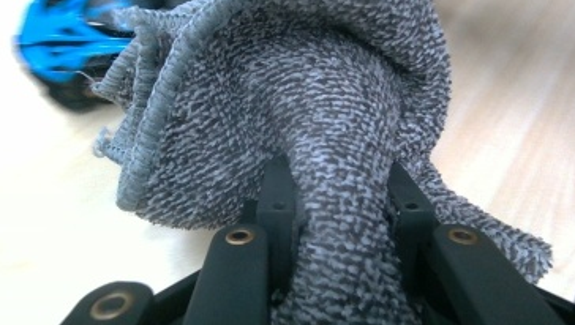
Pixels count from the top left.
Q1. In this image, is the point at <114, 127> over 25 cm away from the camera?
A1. No

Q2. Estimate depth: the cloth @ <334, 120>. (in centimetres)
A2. 7.2 cm

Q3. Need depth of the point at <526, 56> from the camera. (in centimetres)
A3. 20.1 cm

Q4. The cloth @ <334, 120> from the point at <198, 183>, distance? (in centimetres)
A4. 3.4 cm

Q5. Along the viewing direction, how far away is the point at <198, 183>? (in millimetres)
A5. 79 mm

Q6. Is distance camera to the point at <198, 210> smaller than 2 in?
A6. No

